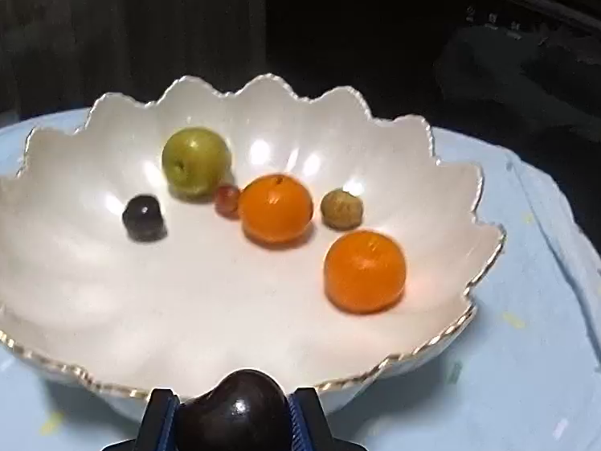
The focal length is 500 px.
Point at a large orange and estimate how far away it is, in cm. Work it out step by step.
Position in the image: (365, 268)
Edges: (365, 230), (365, 313)
Apparent size = 313 - 230 = 83 px
Real size ≈ 4.3 cm
Distance from the camera = focal length * real size / apparent size = 500 * 4.3 / 83 = 25.9 cm
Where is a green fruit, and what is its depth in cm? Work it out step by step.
Position in the image: (195, 156)
Edges: (196, 127), (196, 198)
Apparent size = 198 - 127 = 71 px
Real size ≈ 4.8 cm
Distance from the camera = focal length * real size / apparent size = 500 * 4.8 / 71 = 33.8 cm
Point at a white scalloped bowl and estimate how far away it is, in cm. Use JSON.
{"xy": [106, 312], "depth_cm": 26.7}
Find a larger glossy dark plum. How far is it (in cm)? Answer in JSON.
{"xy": [235, 432], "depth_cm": 10.8}
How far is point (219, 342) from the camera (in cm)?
25.0
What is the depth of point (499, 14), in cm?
39.5
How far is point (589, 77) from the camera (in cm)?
34.1
